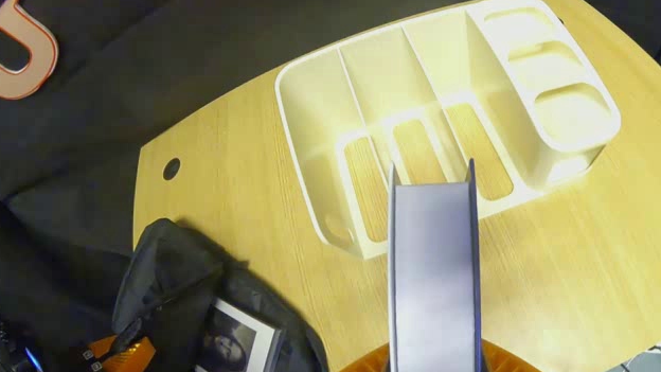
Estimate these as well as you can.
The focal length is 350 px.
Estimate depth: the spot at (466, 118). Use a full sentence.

The distance from the camera to the spot at (466, 118) is 0.452 m.

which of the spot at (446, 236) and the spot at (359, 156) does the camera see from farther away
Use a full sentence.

Comparing the spot at (446, 236) with the spot at (359, 156), the object at greater depth is the spot at (359, 156).

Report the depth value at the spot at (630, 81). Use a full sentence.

The camera sees the spot at (630, 81) at a depth of 0.355 m.

